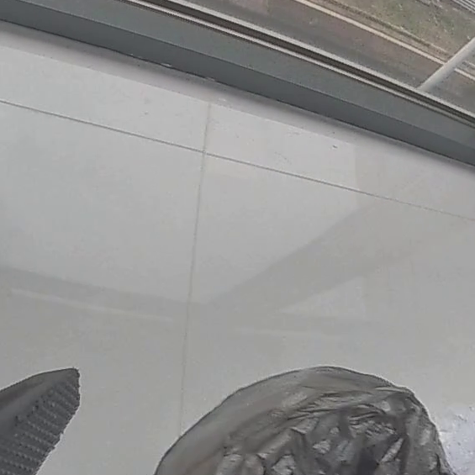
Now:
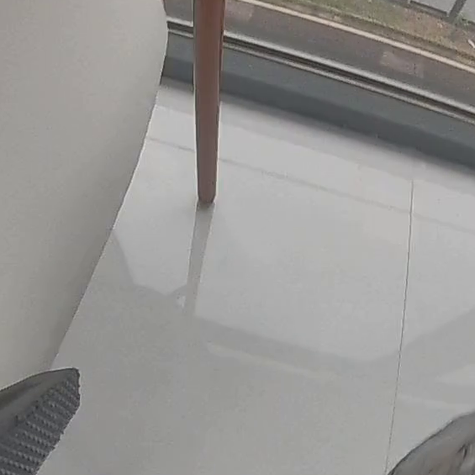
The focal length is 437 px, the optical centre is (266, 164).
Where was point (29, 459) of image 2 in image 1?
on the gripper
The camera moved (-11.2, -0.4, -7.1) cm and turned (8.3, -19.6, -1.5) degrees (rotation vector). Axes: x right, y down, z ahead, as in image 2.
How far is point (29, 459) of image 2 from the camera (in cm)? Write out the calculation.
Match in image 1: it moves with the camera, so can't triangulate
Estimated depth ~ 7.2 cm
